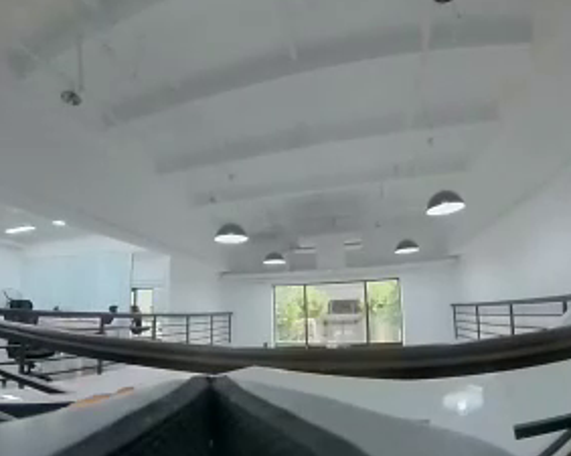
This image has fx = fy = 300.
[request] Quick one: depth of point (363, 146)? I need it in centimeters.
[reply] About 476.3 cm.
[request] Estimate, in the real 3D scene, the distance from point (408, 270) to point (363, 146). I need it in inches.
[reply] About 151.8 in.
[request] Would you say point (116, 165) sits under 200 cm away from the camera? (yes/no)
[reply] No.
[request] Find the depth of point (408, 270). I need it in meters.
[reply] About 7.380 m.
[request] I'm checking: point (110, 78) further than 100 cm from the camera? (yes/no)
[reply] Yes.
